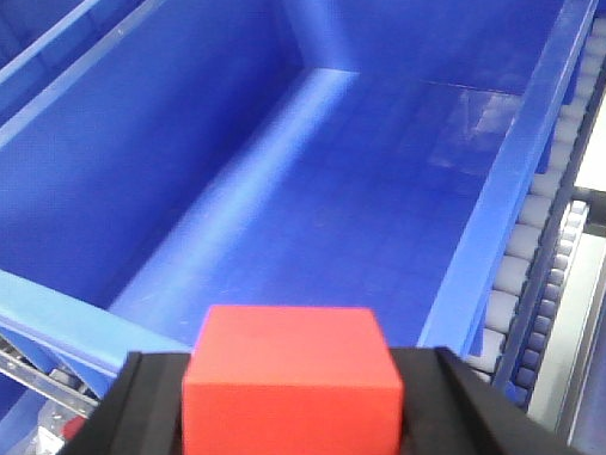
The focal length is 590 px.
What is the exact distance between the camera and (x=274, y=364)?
0.09 meters

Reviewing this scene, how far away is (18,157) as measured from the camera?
0.42m

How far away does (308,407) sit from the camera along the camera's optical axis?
88 millimetres

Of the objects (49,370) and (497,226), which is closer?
(497,226)

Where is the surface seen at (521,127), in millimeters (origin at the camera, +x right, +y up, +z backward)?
(117, 54, -321)

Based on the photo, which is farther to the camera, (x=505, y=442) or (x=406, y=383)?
(x=406, y=383)

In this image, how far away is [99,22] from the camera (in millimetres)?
532

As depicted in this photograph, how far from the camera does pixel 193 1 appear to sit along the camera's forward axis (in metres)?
0.54

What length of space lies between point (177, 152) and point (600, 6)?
0.45 meters

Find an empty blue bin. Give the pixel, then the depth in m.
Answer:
(346, 141), 0.602 m

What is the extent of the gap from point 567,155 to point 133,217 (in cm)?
38.6

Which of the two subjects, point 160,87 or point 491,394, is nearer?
point 491,394

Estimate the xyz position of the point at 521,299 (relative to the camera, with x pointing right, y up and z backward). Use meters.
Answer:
(0.165, -0.054, -0.454)

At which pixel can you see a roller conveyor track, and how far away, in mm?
(555, 237), 491 mm

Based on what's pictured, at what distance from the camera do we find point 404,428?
0.09m

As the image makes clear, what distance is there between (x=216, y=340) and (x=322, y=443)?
2.3cm

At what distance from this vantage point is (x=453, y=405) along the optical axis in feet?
0.31

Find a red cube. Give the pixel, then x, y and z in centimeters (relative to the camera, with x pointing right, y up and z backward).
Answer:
[292, 422], at (-0.2, -2.9, -8.8)

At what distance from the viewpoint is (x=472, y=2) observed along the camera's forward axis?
553 millimetres

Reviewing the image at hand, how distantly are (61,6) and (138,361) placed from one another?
773 mm
